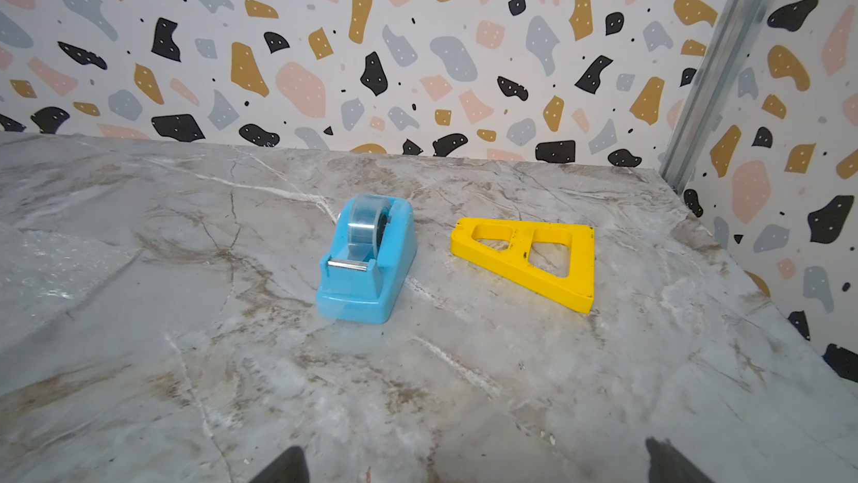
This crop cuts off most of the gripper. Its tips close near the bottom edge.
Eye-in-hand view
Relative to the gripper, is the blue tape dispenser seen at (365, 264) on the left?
yes
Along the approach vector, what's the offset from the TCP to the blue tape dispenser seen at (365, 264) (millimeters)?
137 mm or so.
